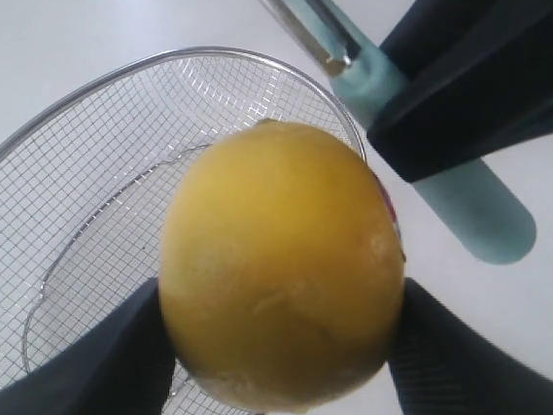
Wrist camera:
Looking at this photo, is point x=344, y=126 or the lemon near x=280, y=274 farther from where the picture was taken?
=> point x=344, y=126
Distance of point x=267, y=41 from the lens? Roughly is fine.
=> 0.43 meters
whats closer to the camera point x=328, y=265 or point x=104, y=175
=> point x=328, y=265
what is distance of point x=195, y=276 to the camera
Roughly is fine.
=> 0.09 meters
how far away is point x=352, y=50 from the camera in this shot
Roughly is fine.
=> 0.11 meters
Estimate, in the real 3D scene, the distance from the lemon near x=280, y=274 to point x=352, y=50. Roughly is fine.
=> 0.05 meters
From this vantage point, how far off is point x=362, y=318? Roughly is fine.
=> 0.09 meters
